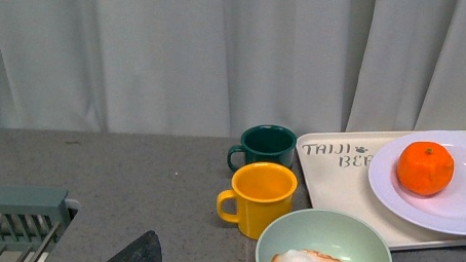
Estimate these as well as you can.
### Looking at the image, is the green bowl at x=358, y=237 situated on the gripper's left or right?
right

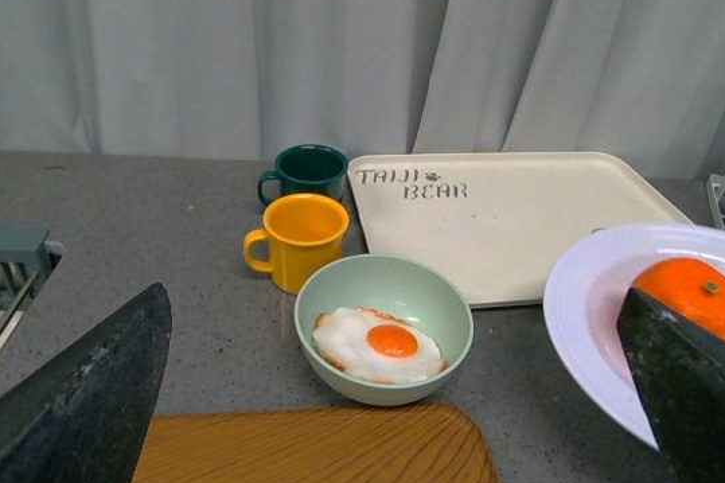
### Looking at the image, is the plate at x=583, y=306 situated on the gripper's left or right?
right

